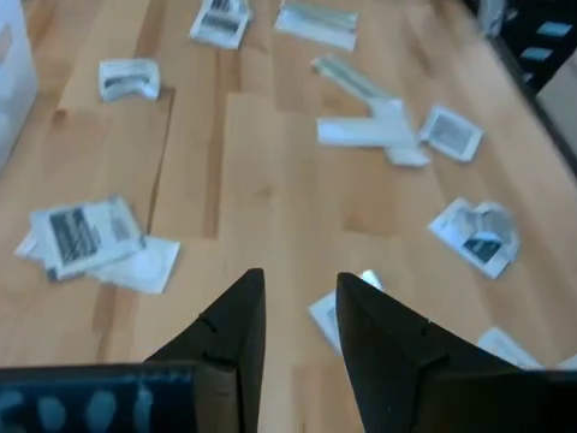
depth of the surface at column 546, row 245 Approximately 30.6 centimeters.
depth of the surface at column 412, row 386 Approximately 6.4 centimeters.
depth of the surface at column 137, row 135 Approximately 29.3 centimeters.
